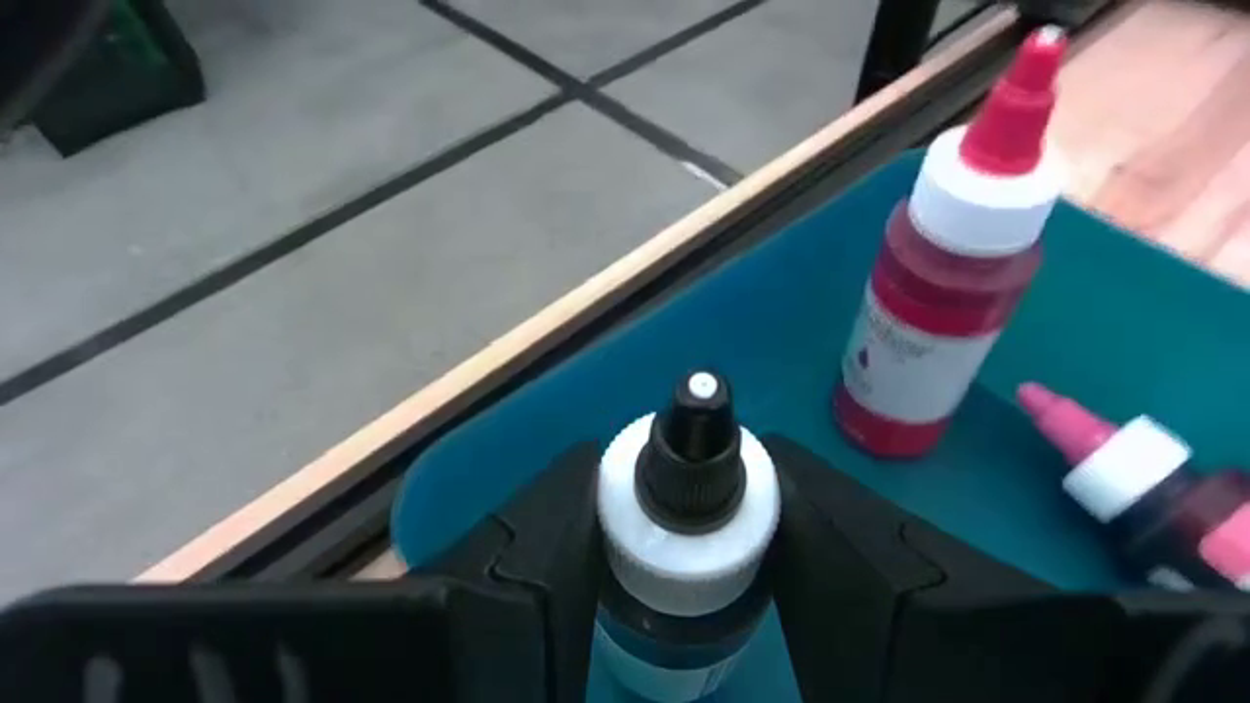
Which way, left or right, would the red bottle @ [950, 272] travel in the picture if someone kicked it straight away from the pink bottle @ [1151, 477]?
left
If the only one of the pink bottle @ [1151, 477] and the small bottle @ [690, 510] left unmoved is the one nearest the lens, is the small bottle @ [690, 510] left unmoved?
yes
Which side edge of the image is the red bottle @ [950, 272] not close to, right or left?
left
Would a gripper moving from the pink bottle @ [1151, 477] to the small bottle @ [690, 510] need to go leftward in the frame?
yes
